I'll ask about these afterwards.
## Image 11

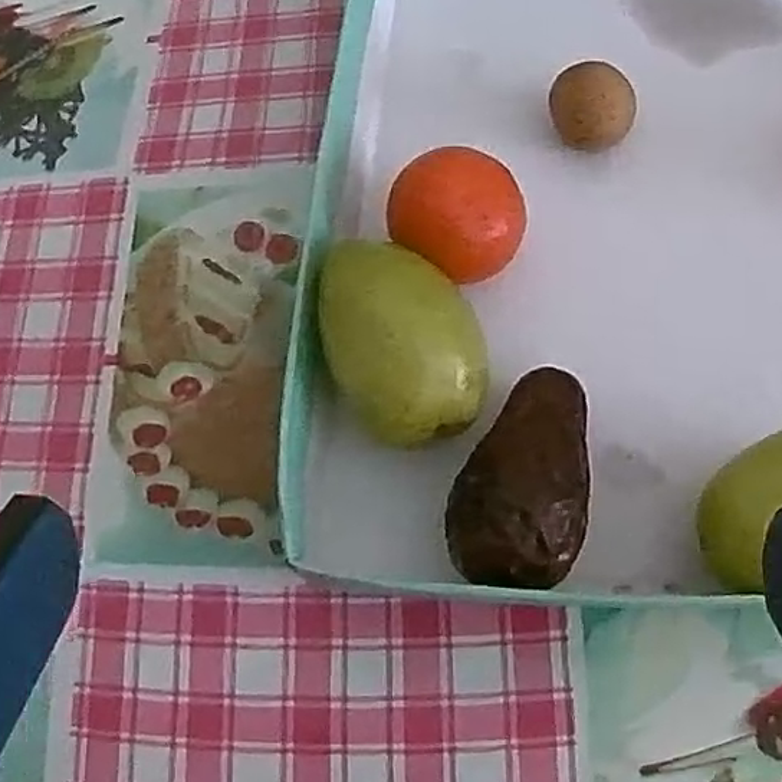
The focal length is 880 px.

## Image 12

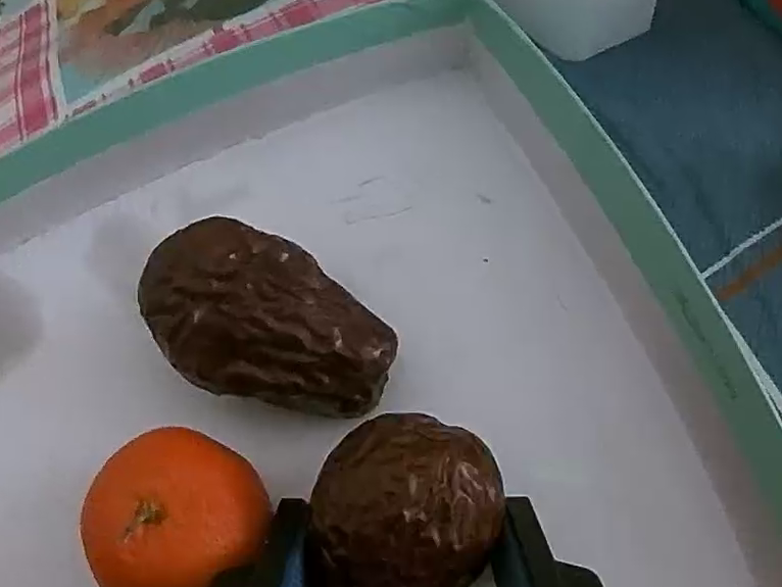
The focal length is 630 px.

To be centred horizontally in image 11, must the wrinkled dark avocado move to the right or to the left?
left
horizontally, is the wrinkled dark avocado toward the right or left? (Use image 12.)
left
